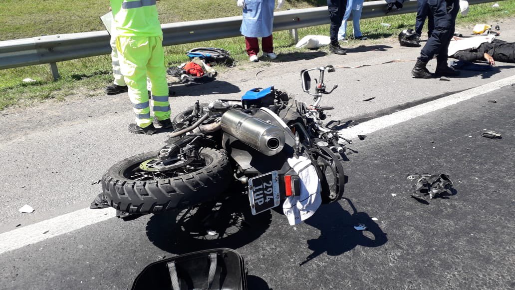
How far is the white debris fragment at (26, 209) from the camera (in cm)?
344.9
